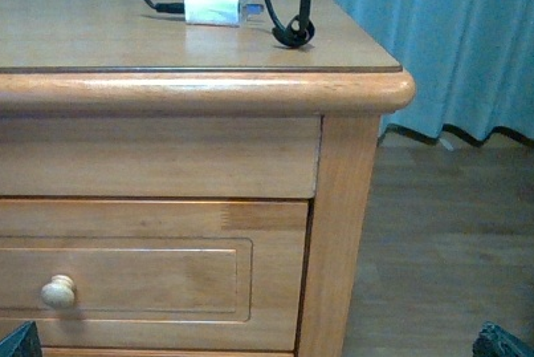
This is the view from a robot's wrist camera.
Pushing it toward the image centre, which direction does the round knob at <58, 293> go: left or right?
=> Right.
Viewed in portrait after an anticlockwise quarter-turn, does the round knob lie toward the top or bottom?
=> Bottom.
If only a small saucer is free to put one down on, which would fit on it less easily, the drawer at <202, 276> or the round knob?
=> The drawer.
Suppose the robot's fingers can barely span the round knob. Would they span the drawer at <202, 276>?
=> No.
